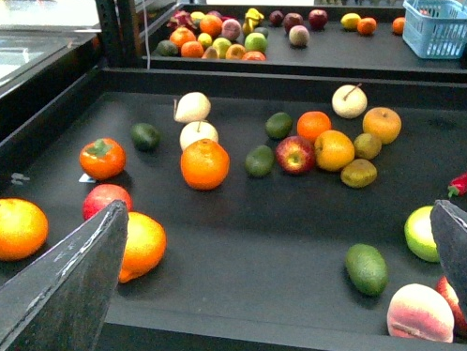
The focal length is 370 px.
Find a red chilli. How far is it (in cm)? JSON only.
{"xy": [466, 176], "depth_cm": 72.0}
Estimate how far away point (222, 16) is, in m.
1.93
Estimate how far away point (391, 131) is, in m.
0.84
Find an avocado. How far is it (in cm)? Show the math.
Location: (366, 267)
Edges: (350, 278), (384, 261)
Size in the image = √((384 − 350)² + (278 − 261)²) = 38 px
Actual size ≈ 5.4 cm
Distance from the camera = focal length × actual size ÷ size in the image = 370 × 5.4 ÷ 38 = 52.6 cm
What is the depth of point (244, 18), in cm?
190.1
